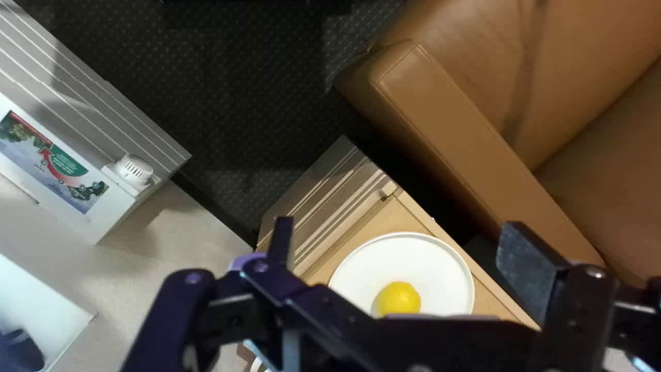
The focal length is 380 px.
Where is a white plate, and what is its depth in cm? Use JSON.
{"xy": [409, 257], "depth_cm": 66.2}
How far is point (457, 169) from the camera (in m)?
0.655
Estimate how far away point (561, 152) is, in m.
1.055
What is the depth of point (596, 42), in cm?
91.8
